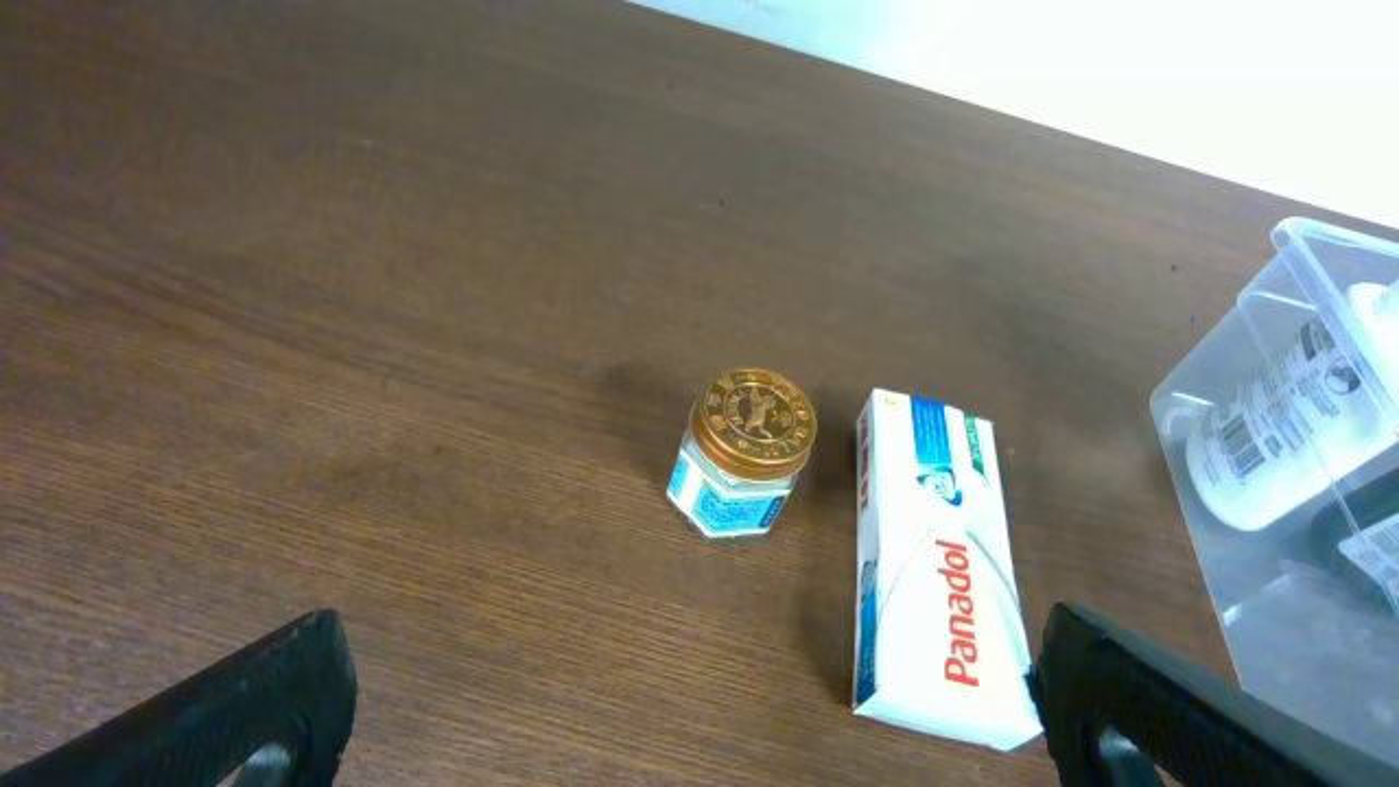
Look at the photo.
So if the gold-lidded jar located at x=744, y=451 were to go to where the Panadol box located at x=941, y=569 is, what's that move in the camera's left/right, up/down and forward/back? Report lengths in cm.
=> Right: 6.5 cm, down: 3.9 cm, forward: 1.3 cm
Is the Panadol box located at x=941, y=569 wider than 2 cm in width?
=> Yes
